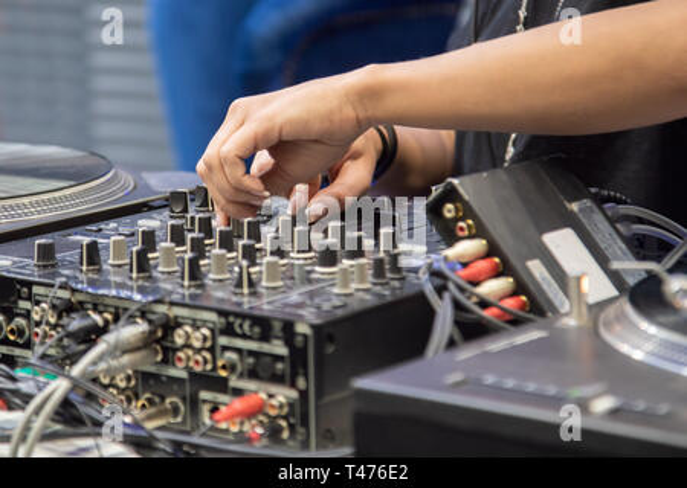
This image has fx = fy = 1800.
the rca connector at (240, 407) range from camera	122 cm
depth of the black audio equipment at (532, 232)	132 cm
distance camera to the surface at (382, 391)	105 cm
camera depth of the surface at (75, 321)	129 cm
distance camera to the surface at (382, 89)	138 cm
the surface at (295, 327) camera distance	121 cm
